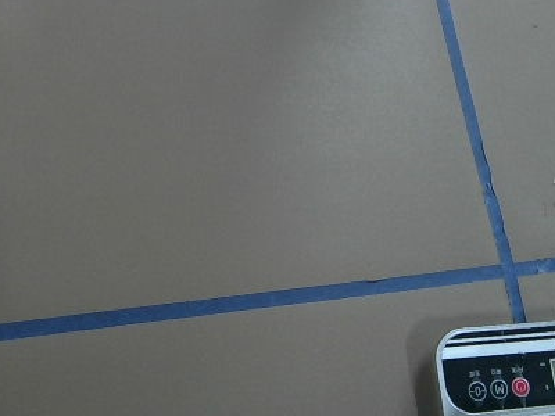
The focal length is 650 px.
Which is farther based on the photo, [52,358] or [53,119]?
[53,119]

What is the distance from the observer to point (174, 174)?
0.421 m

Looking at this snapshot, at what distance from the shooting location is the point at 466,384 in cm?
39.8

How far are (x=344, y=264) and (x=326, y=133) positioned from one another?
0.092 metres

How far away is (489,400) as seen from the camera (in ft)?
1.306

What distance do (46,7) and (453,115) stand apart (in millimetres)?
294

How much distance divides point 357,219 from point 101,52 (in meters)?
0.206

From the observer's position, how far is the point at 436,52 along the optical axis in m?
0.482

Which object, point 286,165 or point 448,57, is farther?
point 448,57

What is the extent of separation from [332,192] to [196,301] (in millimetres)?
117

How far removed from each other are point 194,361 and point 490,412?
0.184m

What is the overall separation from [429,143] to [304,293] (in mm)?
143

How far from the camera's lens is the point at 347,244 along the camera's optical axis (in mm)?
430

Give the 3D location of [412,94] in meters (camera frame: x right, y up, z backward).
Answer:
(0.098, 0.082, -0.469)

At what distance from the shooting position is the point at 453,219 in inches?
17.67

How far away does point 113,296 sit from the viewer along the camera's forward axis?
39.4 centimetres

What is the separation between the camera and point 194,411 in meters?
0.385

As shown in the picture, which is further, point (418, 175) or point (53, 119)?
point (418, 175)

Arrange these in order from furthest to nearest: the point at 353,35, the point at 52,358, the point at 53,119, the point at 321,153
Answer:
the point at 353,35 → the point at 321,153 → the point at 53,119 → the point at 52,358

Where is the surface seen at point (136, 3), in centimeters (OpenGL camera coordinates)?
(-9.8, 14.3, -44.9)

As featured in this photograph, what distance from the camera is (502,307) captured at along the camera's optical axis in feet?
1.438

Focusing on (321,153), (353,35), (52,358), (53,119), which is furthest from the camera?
(353,35)

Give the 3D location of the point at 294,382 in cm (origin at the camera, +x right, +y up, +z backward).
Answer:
(1.1, -10.8, -40.0)
